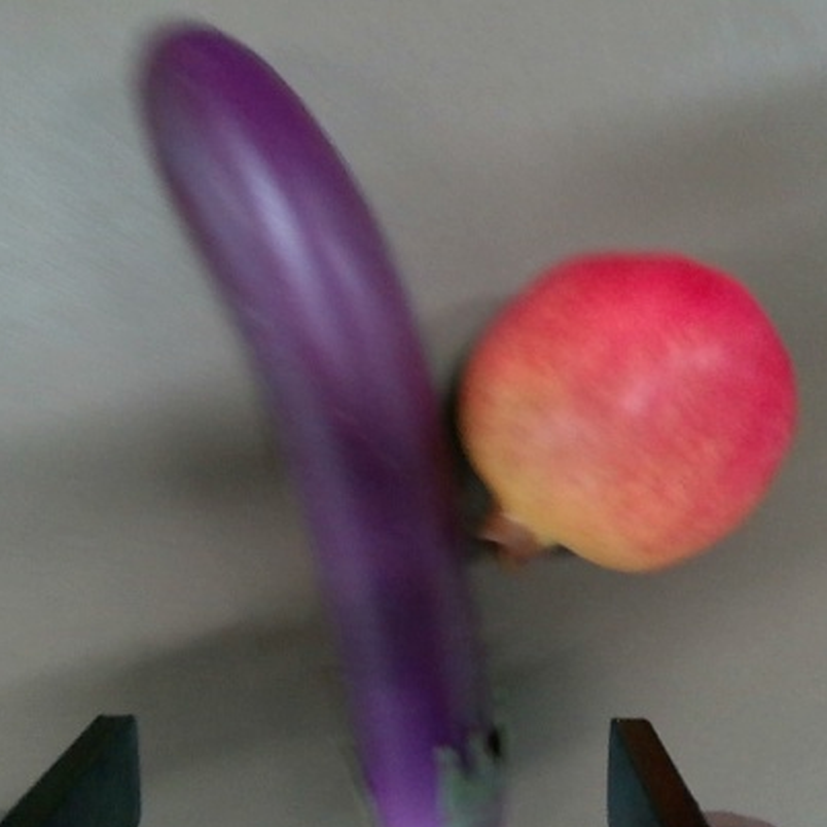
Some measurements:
> Along the approach direction, how far is the eggplant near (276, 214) past the fingertips in inches?
About 0.6 inches
> Estimate the left/right move needed to align the gripper with the eggplant. [inches]
Left: 0.9 inches
> Looking through the gripper camera, what's the vertical distance between the gripper's aim line and the eggplant in inches?
Up: 4.3 inches
